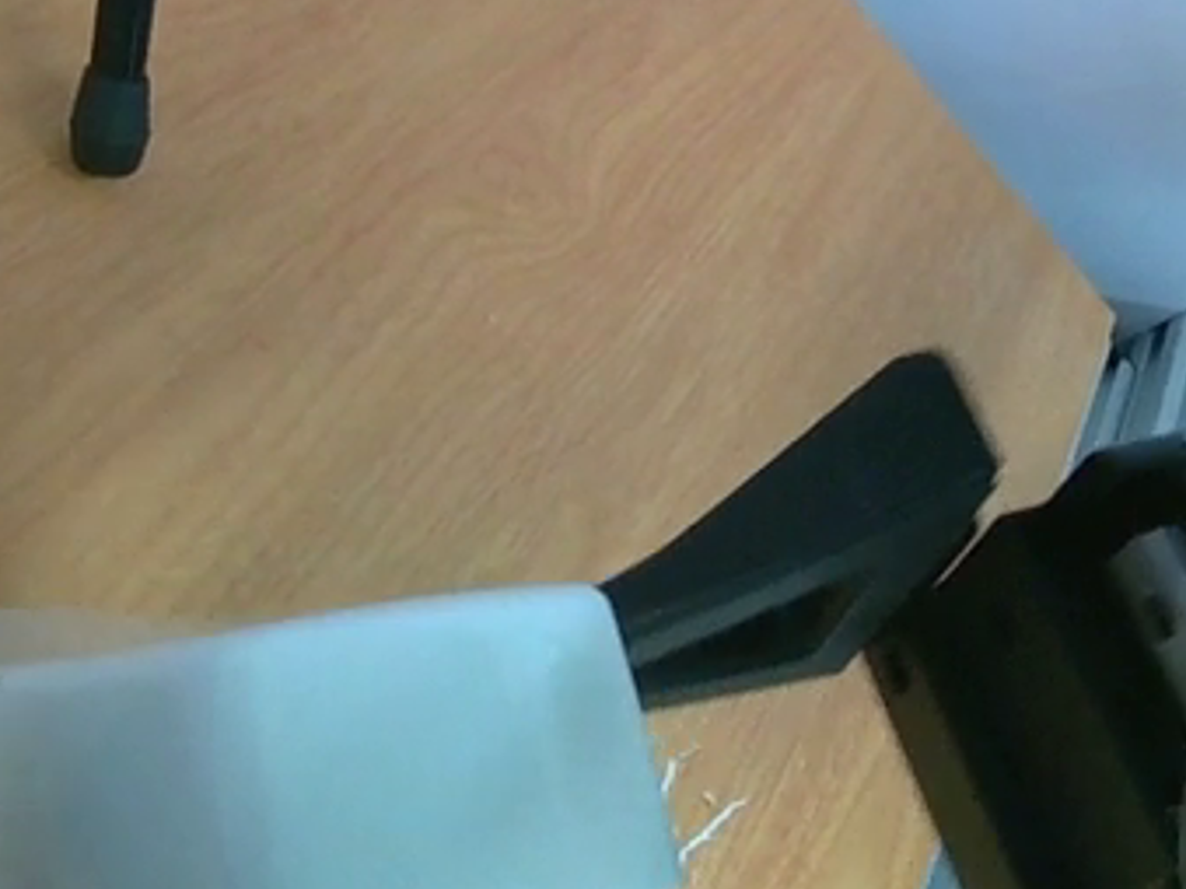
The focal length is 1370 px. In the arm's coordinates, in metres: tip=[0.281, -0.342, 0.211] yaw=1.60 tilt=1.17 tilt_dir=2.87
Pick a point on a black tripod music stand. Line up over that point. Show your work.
Black tripod music stand: at (110, 127)
Spot straight below the gripper: (521, 786)
Gap right in the image ≈ -0.005 m
Gap up in the image ≈ 0.188 m
Image right, in the arm's axes = (cos(yaw), sin(yaw)) = (cos(1.60), sin(1.60)) = (-0.029, 1.000)
Image up, in the arm's axes = (-sin(yaw), cos(yaw)) = (-1.000, -0.029)
Move = gap right · image right + gap up · image up = -0.005 · (-0.029, 1.000) + 0.188 · (-1.000, -0.029) = (-0.188, -0.010) m
Target = tip + move = (0.281, -0.342) + (-0.188, -0.010) = (0.093, -0.352) m
Distance to move = √((-0.188)² + (-0.010)²) = 0.188 m
Lined up before moving (within 0.02 m)? 0.188 ≥ 0.02, so no
